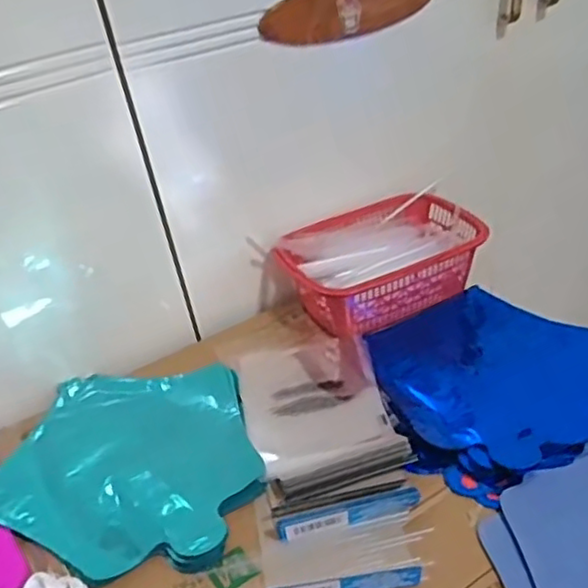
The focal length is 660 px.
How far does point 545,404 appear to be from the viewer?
1.888 ft

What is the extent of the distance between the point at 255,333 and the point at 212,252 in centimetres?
10.2

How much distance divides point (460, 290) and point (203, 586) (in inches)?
16.60

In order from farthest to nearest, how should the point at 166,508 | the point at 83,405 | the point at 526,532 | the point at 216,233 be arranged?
the point at 216,233, the point at 83,405, the point at 166,508, the point at 526,532

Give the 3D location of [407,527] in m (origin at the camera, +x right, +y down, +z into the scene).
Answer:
(0.090, 0.185, 0.496)

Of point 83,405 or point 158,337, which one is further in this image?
point 158,337

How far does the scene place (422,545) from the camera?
1.586 feet

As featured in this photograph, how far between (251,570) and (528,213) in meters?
0.815

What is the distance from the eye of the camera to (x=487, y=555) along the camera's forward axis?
0.471m

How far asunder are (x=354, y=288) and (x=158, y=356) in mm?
237

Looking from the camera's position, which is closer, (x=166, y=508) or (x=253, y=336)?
(x=166, y=508)

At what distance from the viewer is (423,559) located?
1.552ft

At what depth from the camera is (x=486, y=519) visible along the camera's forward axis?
1.627ft

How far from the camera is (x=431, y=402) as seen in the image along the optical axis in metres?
0.599

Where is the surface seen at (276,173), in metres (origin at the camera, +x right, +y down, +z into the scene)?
(-0.014, -0.120, 0.739)

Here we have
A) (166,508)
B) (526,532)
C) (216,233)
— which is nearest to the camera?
(526,532)

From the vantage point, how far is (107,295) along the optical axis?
72.1cm

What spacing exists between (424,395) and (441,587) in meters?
0.199

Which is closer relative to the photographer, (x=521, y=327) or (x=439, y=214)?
(x=521, y=327)

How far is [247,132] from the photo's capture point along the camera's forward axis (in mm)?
700

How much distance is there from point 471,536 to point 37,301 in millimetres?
473

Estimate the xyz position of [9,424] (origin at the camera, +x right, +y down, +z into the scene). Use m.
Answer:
(-0.279, 0.134, 0.681)

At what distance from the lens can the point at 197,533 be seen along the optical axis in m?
0.514
